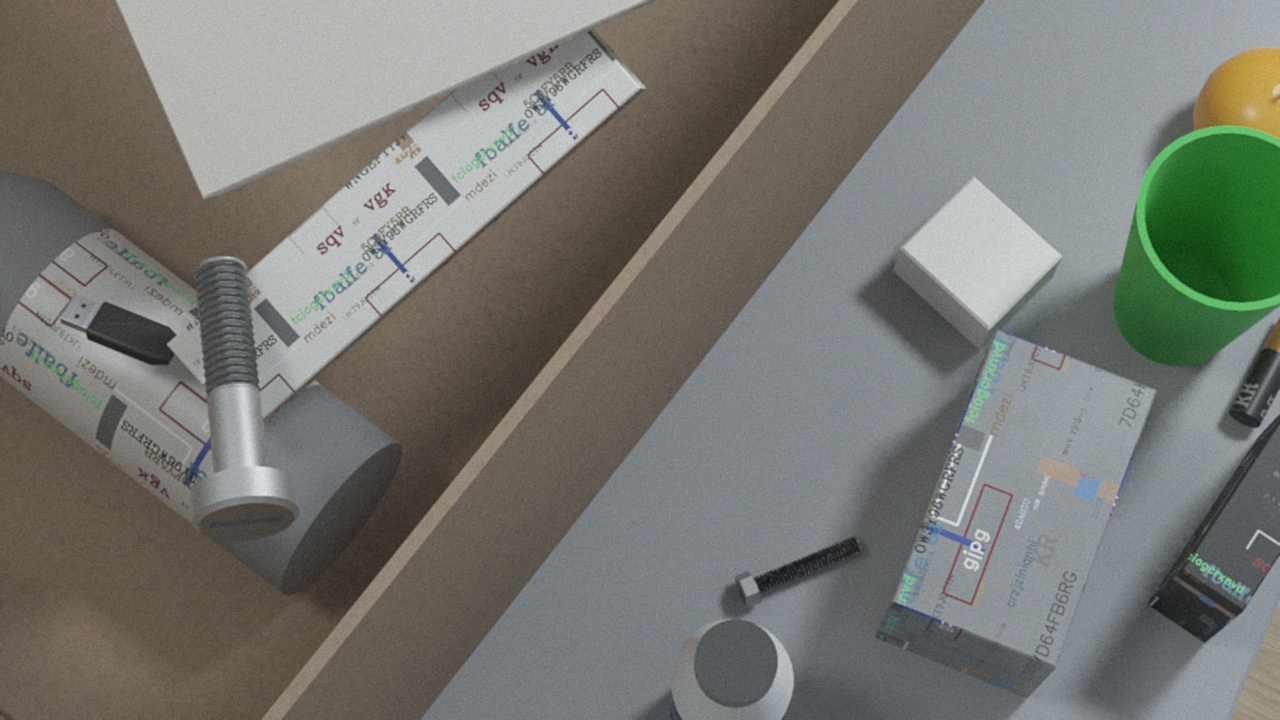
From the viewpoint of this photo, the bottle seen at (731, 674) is 89.2cm away.
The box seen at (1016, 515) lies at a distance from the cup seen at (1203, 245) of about 17.2cm.
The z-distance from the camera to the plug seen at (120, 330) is 95.6cm.
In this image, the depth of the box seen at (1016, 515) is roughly 96.8cm.
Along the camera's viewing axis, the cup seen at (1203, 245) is 106.2cm out.
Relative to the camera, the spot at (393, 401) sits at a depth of 105.7cm.
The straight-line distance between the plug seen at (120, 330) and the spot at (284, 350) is 6.9cm.
